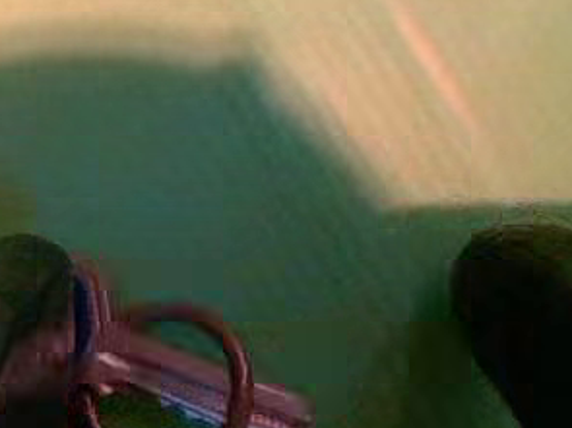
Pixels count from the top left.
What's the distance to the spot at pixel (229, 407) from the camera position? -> 98 mm
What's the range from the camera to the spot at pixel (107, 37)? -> 114 mm
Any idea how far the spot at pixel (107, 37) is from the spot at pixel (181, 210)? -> 29 mm
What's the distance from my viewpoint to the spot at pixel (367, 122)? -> 110 mm
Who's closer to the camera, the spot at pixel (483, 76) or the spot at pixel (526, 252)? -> the spot at pixel (526, 252)
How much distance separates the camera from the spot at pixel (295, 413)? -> 100 mm
